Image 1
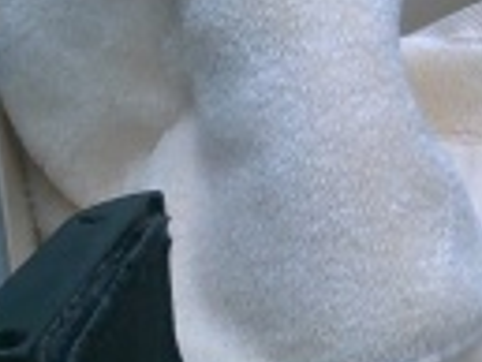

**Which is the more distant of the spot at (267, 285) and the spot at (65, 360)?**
The spot at (267, 285).

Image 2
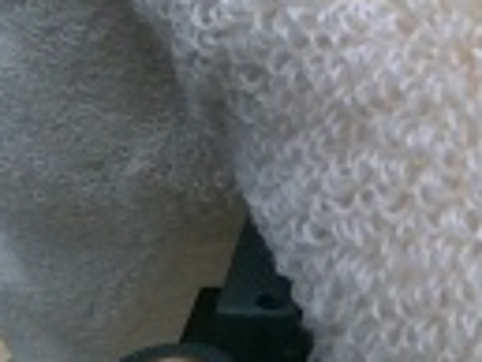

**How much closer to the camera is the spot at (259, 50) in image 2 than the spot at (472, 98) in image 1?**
23.2 centimeters.

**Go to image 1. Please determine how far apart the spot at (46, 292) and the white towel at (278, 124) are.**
11.7 centimeters.

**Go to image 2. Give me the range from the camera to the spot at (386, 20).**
6.7 centimeters.

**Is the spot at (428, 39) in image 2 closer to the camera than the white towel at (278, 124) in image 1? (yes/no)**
Yes.

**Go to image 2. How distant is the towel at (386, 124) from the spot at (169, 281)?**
5.8 centimeters.

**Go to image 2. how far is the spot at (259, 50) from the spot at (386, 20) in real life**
1.1 centimeters.

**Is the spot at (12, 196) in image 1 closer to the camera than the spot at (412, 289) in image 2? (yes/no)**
No.

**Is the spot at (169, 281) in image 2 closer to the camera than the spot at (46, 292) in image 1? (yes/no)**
No.

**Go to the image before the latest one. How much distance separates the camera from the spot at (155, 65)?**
23.2 centimeters.

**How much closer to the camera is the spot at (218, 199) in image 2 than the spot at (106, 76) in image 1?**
13.5 centimeters.

